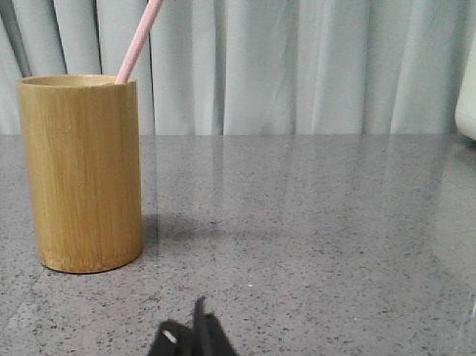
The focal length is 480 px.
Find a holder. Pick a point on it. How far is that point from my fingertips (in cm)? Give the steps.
Where the fingertips would meet: at (193, 355), depth ≈ 11.7 cm
Holder: at (79, 175), depth ≈ 31.8 cm
Ahead = object depth - fingertip depth = 31.8 - 11.7 = 20.1 cm
Right of the fingertips ≈ -7.0 cm
Down from the fingertips ≈ -6.3 cm
Distance = √(ahead² + right² + down²) = √(20.1² + (-7.0)² + (-6.3)²) = 22.2 cm
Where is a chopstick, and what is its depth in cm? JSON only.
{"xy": [139, 40], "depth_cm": 30.6}
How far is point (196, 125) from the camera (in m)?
0.77
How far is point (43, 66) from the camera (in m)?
0.73
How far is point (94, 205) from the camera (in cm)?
32.7
